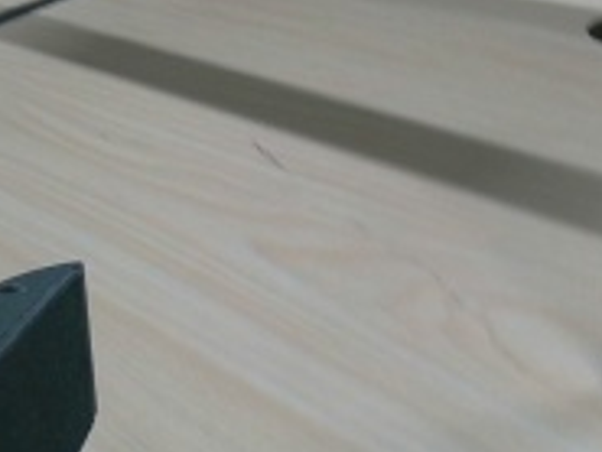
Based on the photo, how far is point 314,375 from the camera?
165mm

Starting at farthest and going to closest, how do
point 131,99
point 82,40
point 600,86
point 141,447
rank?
point 82,40
point 131,99
point 600,86
point 141,447

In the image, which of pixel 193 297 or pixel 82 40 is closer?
pixel 193 297

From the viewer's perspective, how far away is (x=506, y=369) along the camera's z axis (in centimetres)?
16.2

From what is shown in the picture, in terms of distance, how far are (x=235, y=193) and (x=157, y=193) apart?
0.027 metres

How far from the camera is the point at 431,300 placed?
18.3 centimetres

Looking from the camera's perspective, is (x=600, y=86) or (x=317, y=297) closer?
(x=317, y=297)

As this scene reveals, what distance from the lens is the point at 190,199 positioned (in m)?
0.232

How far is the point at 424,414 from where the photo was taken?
0.153m

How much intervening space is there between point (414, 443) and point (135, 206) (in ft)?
0.415

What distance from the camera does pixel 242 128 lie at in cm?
27.2

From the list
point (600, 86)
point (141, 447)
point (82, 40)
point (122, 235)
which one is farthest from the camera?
point (82, 40)

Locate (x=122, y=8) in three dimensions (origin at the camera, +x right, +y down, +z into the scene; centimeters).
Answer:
(-9.9, -12.1, 39.9)

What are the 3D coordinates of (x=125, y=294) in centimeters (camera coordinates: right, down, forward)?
(-4.8, 1.9, 19.5)

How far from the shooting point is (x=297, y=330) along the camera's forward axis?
17.8 cm

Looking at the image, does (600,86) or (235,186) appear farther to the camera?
(600,86)

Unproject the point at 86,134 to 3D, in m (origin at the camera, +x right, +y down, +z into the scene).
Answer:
(-0.083, -0.035, 0.277)

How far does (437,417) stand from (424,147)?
0.119 meters

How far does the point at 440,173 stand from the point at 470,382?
0.298 ft

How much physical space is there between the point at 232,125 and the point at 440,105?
0.081 metres

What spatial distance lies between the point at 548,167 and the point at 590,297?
0.215 ft

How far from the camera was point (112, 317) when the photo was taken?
0.188 m

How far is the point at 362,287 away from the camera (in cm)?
18.9
